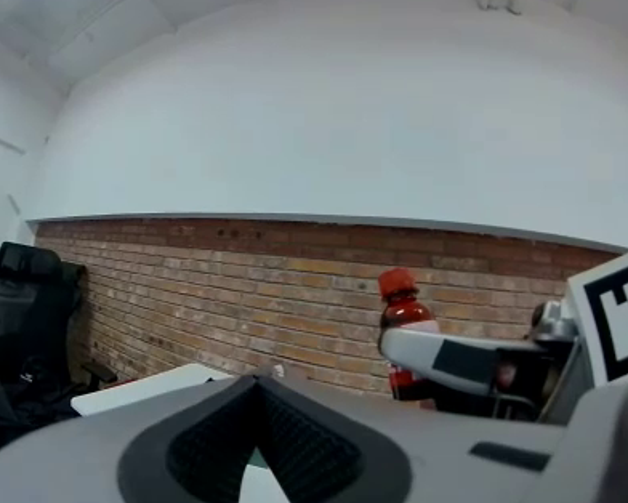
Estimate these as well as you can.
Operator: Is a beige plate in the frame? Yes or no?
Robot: no
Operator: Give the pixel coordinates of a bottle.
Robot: (401, 313)
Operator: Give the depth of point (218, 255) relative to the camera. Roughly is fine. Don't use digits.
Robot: one hundred five centimetres
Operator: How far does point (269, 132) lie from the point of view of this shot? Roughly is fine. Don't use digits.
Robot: ninety-seven centimetres
